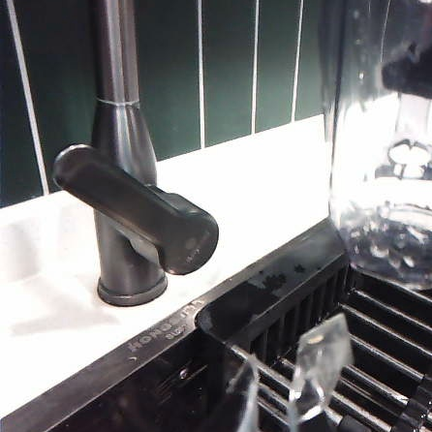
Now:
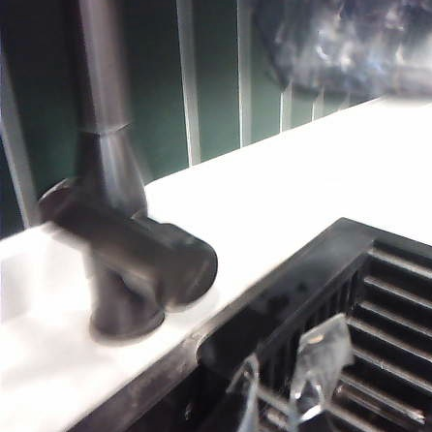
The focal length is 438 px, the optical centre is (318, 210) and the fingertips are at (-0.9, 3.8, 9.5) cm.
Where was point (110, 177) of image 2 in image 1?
[124, 145]
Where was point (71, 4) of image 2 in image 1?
out of view
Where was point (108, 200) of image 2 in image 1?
[120, 164]
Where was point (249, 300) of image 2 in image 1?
[248, 276]
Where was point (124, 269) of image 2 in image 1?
[131, 231]
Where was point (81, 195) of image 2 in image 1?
[96, 156]
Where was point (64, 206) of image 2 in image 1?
[80, 166]
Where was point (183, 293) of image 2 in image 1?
[185, 259]
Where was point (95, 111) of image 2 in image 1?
[113, 85]
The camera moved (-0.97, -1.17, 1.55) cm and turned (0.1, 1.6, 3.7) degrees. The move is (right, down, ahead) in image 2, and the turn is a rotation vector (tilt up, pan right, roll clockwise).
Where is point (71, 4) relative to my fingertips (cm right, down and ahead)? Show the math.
In image 1: out of view, so can't triangulate
Estimated depth ≈ 21.7 cm
Right of the camera = (x - centre x) × depth / focal length = (71 - 318) × 21.7 / 438 = -12.2 cm
Down from the camera = (y - centre y) × depth / focal length = (4 - 210) × 21.7 / 438 = -10.2 cm
Offset = (right, down, depth) - fingertips = (-12.2, -10.2, 21.7) - (-0.9, 3.8, 9.5) = (-11.3, -14.0, 12.2) cm
If I closed now, would that point be between the fingertips? no
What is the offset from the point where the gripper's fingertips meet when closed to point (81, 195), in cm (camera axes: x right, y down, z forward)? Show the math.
In image 1: (96, 156)
Lens distortion: small
With the camera's turn undone = (96, 156) rotated by (-0.1, -1.6, -3.7) degrees = (77, 171)
Shift in y = 171 - 195 = -24 px
Pixels from centre = 171 - 210 = -39 px
Depth = (focal length × move down - pixels from centre × move ahead) / shift = (438 × (-1.17) - (-39) × 1.55) / (-24) = (-512.46 - (-60.45)) / (-24) = -452.01 / (-24) = 18.8 cm
Right of the camera = (x - centre x) × depth / focal length = (81 - 318) × 18.8 / 438 = -10.2 cm
Down from the camera = (y - centre y) × depth / focal length = (195 - 210) × 18.8 / 438 = -0.6 cm
Offset = (right, down, depth) - fingertips = (-10.2, -0.6, 18.8) - (-0.9, 3.8, 9.5) = (-9.3, -4.4, 9.3) cm
If I closed now, would that point be between the fingertips? no
